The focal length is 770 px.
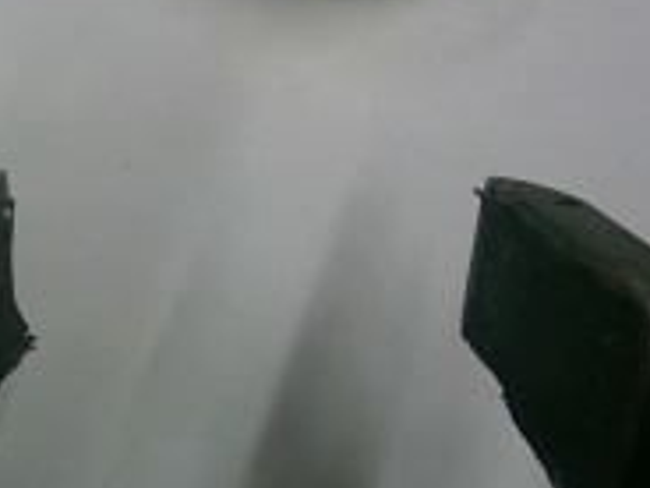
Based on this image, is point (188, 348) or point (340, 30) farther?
point (340, 30)

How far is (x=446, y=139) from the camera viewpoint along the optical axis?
0.161m

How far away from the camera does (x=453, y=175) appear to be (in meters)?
0.159

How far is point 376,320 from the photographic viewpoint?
0.148m

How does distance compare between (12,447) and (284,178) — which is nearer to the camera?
(12,447)

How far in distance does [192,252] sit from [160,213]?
10mm

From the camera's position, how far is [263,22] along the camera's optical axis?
16.4cm

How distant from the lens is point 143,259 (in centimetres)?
14.5

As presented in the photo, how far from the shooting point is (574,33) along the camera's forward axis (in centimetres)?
17.3

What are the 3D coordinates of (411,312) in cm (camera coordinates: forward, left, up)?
(14.9, -1.5, -1.3)

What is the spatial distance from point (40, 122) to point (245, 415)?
0.072m

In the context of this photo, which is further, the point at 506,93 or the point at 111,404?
the point at 506,93

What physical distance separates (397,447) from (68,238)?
72 mm

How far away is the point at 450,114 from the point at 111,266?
75 millimetres

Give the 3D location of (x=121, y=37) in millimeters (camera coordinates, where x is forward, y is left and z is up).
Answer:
(159, 44, 45)

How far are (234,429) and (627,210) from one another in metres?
0.086

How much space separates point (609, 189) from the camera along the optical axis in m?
0.162

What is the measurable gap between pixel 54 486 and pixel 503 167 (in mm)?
105

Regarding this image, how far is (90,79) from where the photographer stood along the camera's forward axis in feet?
0.509

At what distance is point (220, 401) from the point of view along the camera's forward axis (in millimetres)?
140

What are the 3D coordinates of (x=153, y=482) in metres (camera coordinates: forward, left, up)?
(0.134, 0.030, -0.042)
